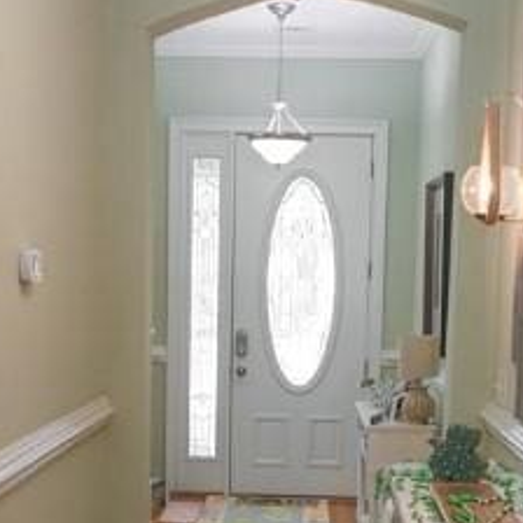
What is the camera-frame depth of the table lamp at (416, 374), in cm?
459.0
